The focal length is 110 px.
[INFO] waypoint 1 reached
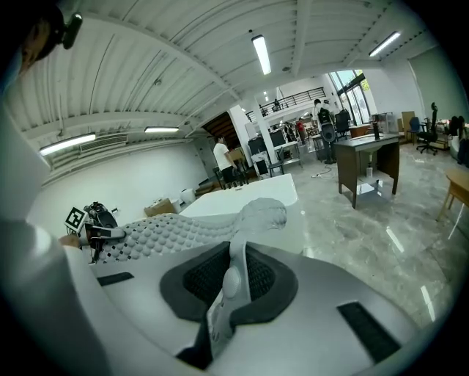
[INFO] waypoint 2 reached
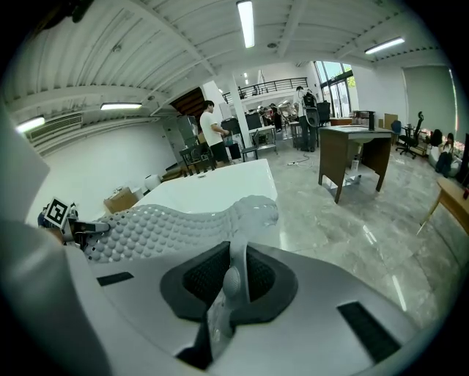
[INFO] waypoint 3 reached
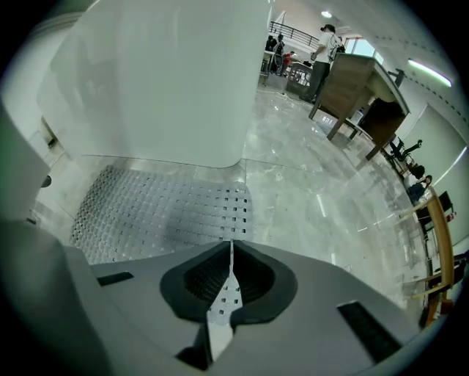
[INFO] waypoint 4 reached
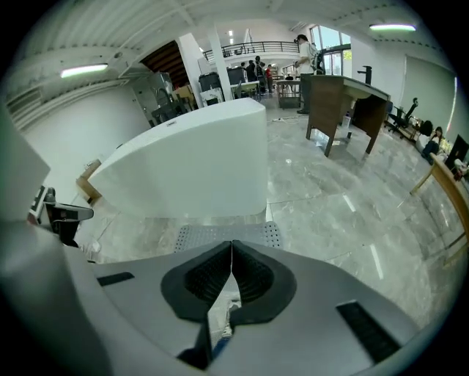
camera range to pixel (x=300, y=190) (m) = 0.7
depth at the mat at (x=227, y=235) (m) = 0.6
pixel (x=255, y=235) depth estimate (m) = 0.6
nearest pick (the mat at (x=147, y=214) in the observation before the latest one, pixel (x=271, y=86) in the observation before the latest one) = mat at (x=147, y=214) in the observation before the latest one
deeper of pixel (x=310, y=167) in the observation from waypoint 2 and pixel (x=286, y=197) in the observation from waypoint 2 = pixel (x=310, y=167) in the observation from waypoint 2
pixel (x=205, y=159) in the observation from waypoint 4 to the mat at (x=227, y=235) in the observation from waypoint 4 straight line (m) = 0.5
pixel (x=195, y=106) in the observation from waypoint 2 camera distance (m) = 3.6
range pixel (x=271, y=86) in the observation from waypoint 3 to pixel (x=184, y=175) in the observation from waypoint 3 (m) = 3.0
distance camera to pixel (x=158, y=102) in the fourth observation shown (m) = 2.5
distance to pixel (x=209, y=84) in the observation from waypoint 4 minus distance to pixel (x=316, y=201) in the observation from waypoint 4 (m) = 1.7
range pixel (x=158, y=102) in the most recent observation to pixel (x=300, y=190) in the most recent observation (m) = 4.1
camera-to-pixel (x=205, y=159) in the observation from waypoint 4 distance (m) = 0.4
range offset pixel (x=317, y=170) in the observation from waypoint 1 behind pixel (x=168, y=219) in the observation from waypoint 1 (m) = 2.0
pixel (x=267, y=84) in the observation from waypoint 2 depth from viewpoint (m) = 3.9
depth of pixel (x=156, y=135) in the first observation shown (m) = 3.3
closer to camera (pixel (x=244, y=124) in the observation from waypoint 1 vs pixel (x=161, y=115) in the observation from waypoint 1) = pixel (x=161, y=115) in the observation from waypoint 1
